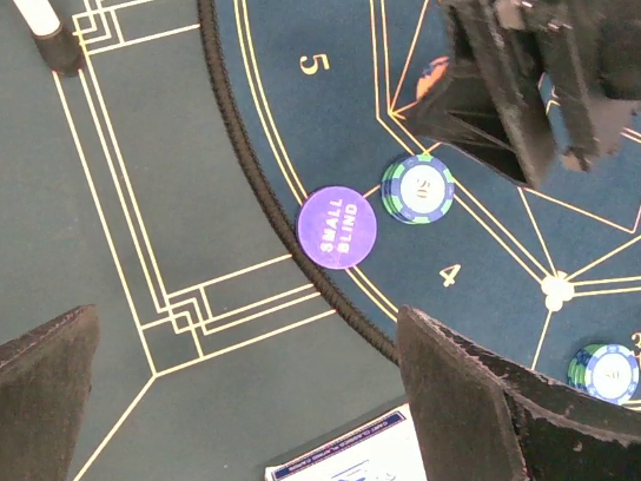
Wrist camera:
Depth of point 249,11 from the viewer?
About 28.0 cm from the camera.

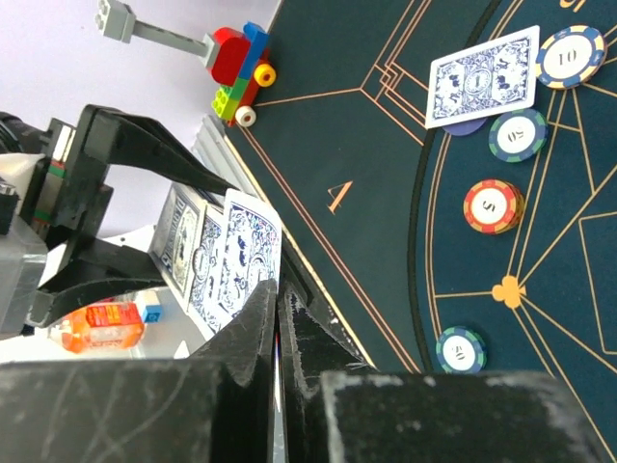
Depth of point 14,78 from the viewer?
About 52.1 cm from the camera.

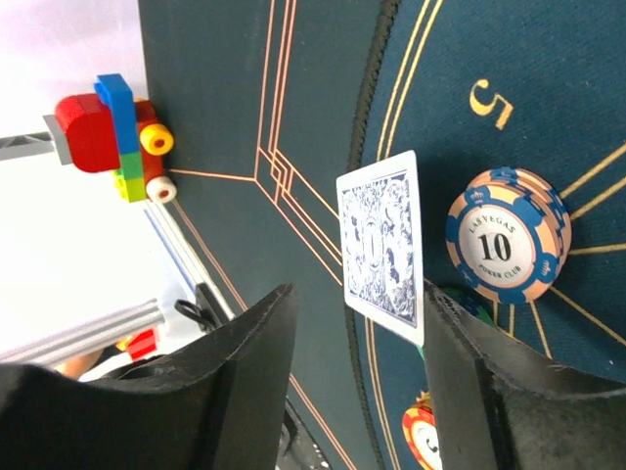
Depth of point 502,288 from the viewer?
About 13.2 cm from the camera.

